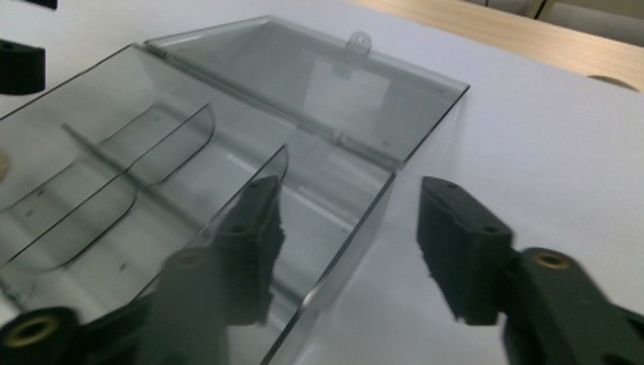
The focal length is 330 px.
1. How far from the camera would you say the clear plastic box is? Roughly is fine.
around 20 cm
